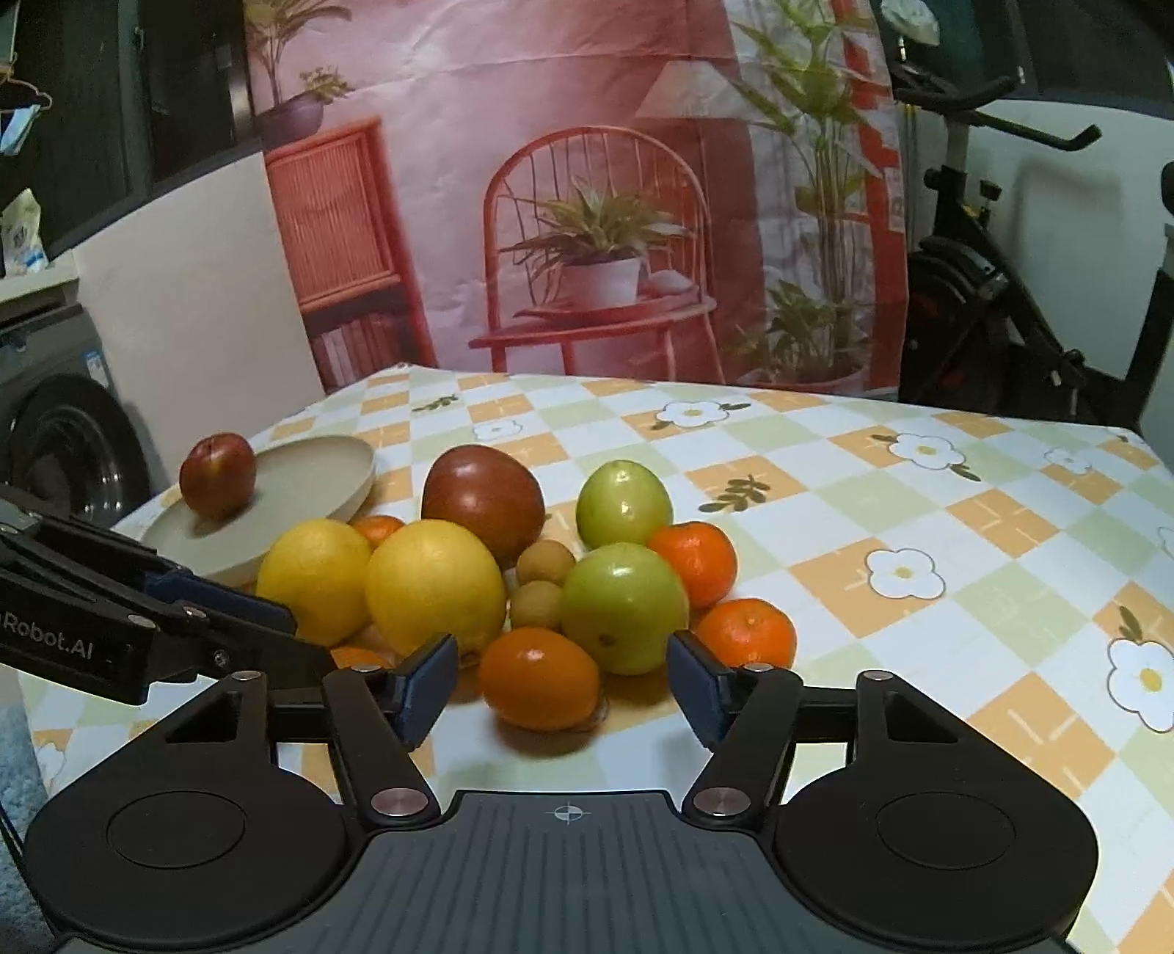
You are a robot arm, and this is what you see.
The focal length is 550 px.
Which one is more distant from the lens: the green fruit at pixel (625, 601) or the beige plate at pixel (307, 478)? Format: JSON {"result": "beige plate"}
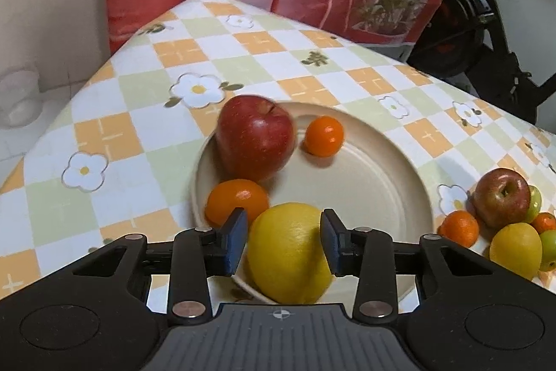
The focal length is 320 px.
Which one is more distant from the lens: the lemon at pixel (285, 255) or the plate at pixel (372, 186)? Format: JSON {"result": "plate"}
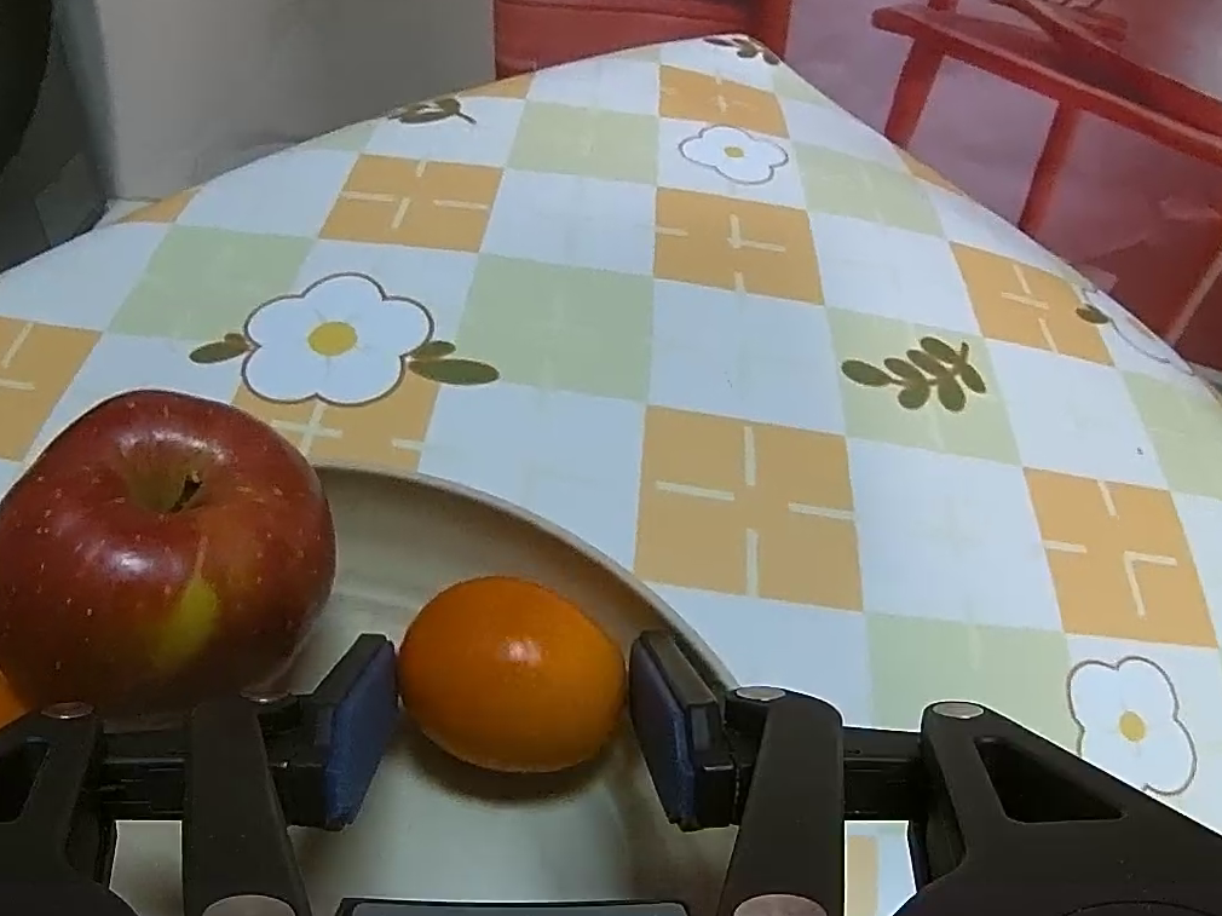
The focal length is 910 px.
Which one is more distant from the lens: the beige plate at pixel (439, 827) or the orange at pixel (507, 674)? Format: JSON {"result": "beige plate"}
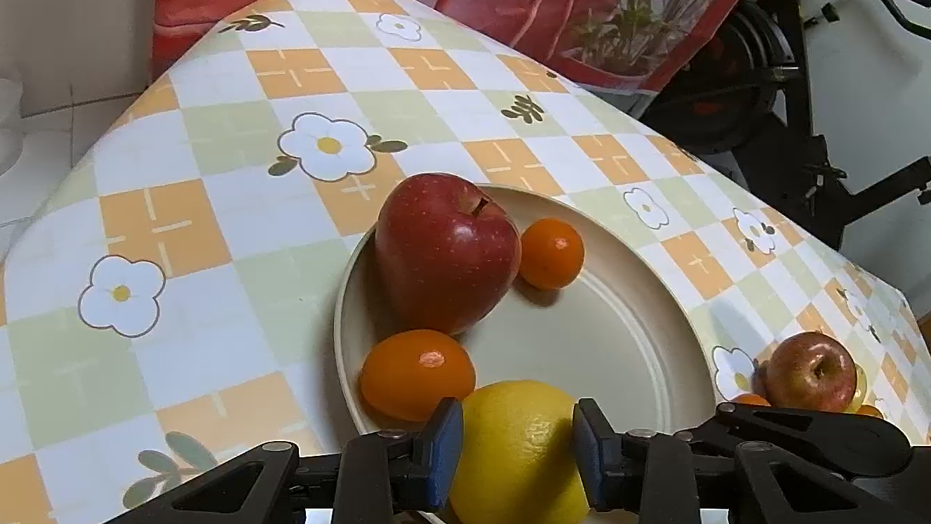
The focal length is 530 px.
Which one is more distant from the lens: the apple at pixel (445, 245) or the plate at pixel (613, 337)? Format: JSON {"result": "plate"}
